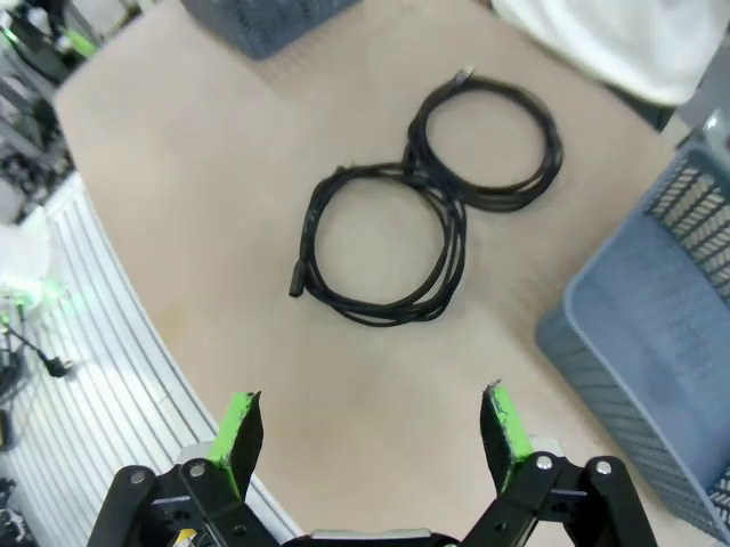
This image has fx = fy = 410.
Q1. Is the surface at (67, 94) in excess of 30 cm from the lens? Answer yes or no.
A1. Yes

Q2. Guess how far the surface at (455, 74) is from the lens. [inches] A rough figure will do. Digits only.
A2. 18

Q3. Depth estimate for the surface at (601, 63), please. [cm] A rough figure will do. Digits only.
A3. 40

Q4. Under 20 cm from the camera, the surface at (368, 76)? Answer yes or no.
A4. No

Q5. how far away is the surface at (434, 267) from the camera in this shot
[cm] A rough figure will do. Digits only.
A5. 39

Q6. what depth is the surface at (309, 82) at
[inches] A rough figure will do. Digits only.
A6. 19

